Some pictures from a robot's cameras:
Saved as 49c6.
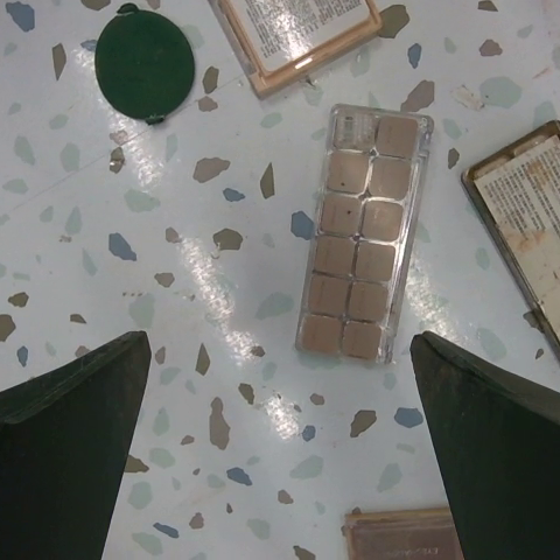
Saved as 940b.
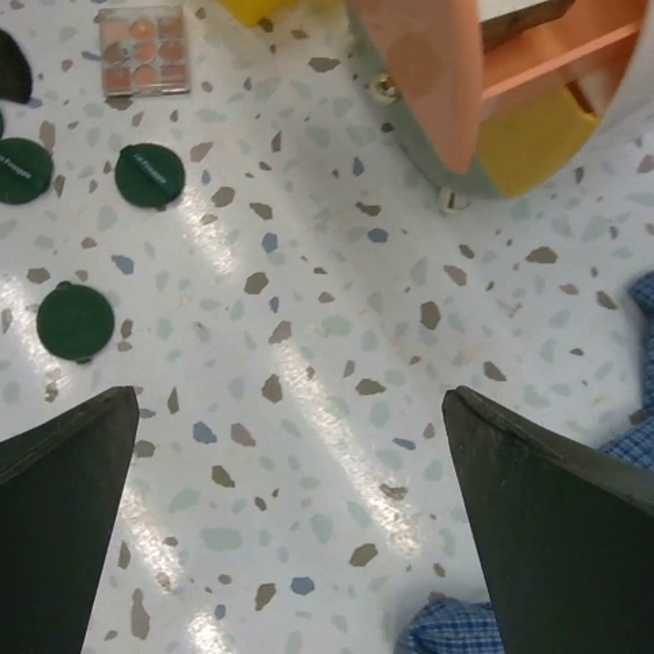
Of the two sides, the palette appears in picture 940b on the left.
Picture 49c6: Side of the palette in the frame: right.
